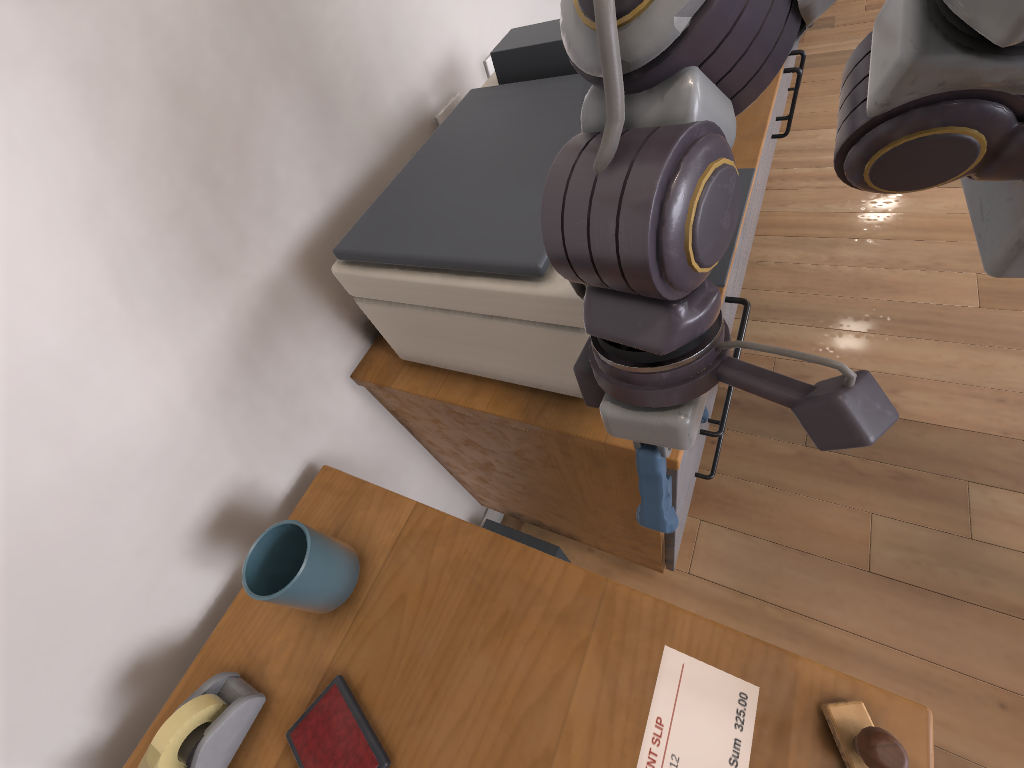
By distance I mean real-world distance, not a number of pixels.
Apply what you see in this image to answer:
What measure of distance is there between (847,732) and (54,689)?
72.1 cm

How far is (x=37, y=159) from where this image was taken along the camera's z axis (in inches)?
14.25

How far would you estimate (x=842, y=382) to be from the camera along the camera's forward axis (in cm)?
17.1

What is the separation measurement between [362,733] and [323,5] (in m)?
0.826

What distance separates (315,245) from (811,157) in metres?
2.057

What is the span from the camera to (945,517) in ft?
3.244

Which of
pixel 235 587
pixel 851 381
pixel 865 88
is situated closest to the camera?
pixel 851 381

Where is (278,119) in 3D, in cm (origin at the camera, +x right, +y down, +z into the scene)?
(-28.2, -32.0, 52.5)

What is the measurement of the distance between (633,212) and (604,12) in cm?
5.6

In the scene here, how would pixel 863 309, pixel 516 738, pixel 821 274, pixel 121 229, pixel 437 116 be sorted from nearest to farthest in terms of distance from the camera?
pixel 516 738 → pixel 121 229 → pixel 437 116 → pixel 863 309 → pixel 821 274

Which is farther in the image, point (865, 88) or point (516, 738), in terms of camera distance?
point (516, 738)

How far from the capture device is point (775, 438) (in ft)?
3.919

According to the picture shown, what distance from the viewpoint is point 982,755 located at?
78.0cm

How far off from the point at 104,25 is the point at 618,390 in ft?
1.790

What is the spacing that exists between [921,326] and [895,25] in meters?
1.394

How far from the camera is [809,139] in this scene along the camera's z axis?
1.855m

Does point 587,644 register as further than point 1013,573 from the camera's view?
No

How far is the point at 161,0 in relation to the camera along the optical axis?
0.411 m

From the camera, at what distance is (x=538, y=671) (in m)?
0.411

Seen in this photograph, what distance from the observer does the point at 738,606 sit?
1.005 m

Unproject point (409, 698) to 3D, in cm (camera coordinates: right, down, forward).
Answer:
(-10.1, 31.1, 42.9)

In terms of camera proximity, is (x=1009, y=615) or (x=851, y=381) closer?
(x=851, y=381)

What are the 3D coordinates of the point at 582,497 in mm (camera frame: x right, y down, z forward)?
(119, 192, 735)
